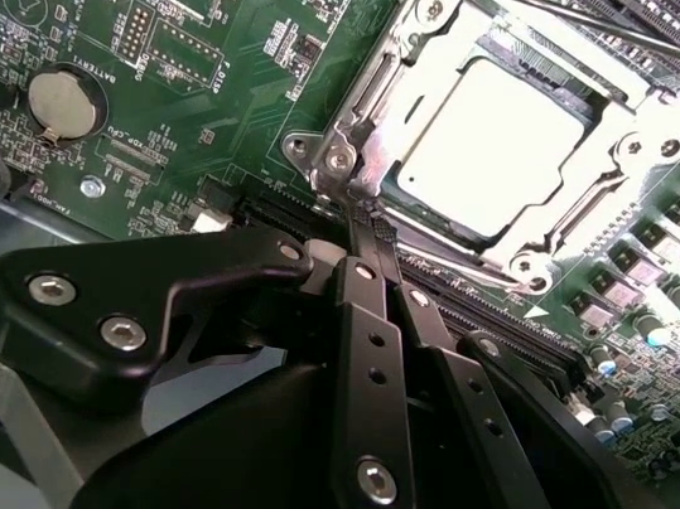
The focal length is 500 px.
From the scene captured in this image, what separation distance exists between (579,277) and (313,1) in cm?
12.3

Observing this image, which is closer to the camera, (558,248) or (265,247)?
(265,247)

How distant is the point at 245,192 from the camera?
15.0 centimetres

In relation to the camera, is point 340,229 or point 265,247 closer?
point 265,247

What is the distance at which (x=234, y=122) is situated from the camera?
0.490 feet

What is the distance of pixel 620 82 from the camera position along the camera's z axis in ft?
0.456

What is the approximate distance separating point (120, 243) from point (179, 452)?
0.041 m

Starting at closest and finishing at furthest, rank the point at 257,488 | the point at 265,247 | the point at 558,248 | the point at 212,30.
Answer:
the point at 257,488
the point at 265,247
the point at 212,30
the point at 558,248

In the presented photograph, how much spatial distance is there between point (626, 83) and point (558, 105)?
0.020 metres

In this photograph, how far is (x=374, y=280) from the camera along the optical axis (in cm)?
12.2

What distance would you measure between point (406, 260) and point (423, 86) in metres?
0.059

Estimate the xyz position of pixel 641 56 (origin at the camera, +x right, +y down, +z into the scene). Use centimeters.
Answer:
(8.0, -5.3, 13.6)

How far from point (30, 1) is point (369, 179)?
106mm

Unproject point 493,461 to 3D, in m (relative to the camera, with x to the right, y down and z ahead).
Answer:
(0.024, 0.032, 0.077)

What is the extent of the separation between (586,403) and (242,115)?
15.7 centimetres

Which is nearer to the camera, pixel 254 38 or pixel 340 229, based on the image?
pixel 254 38

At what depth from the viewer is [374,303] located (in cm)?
11.2

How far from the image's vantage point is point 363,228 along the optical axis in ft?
0.484

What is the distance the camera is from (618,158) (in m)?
0.145

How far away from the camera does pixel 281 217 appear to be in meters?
0.159

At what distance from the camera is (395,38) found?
0.131 m

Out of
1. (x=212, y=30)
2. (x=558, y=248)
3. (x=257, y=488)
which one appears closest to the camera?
(x=257, y=488)

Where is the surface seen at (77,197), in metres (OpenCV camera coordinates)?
(-0.088, -0.019, 0.163)
